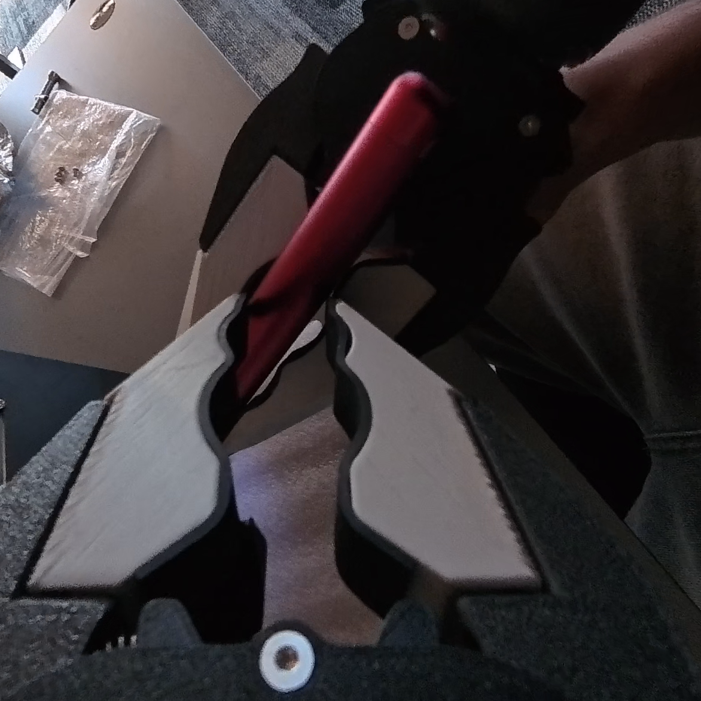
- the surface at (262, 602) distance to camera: 21.5 cm
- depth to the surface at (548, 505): 7.8 cm
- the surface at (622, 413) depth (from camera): 36.3 cm
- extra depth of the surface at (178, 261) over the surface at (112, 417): 22.5 cm
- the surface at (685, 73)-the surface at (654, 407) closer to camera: the surface at (685, 73)
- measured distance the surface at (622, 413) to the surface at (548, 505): 32.5 cm
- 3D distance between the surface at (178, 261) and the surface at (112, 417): 24.7 cm
